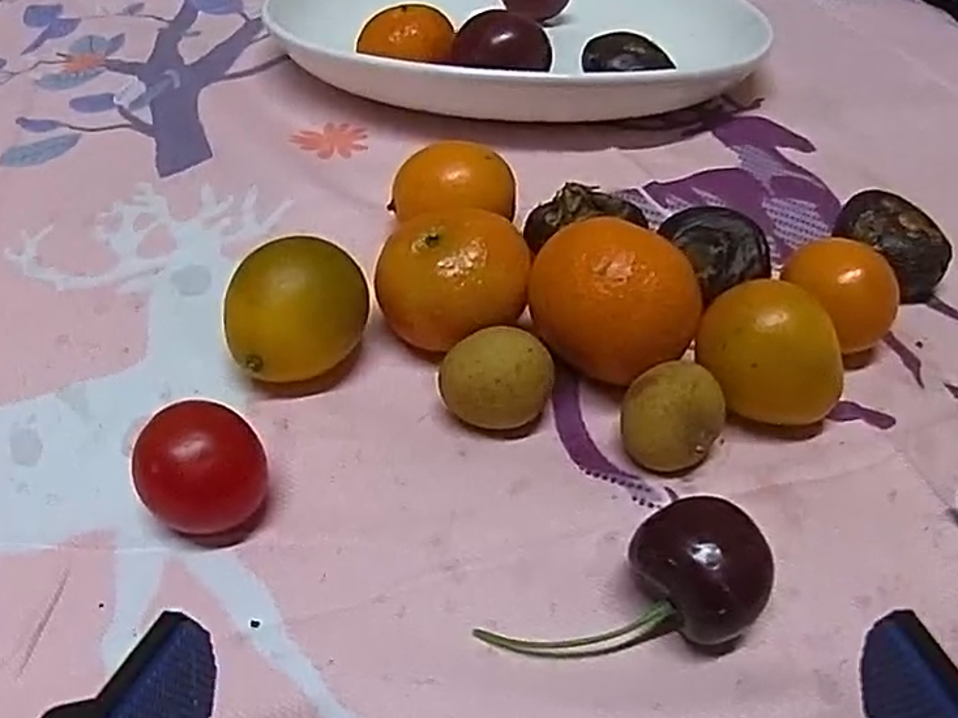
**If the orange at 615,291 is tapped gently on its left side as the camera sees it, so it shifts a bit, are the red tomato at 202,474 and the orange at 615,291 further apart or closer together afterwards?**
Further apart

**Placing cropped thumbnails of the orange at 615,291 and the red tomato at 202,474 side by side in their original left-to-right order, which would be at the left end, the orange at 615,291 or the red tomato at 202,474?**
The red tomato

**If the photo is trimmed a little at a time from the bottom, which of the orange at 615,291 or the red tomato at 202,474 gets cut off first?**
The red tomato

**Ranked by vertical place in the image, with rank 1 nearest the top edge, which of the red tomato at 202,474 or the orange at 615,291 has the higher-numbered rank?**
The red tomato

